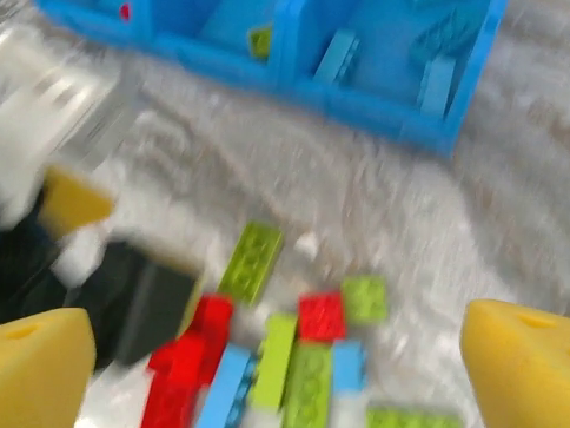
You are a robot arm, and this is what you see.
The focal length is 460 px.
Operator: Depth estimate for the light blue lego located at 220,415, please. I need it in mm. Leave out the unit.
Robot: 317
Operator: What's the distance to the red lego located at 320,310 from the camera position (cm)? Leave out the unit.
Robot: 33.0
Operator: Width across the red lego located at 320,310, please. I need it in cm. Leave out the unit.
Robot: 3.1
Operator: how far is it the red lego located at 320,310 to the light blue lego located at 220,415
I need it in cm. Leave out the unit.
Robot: 10.0
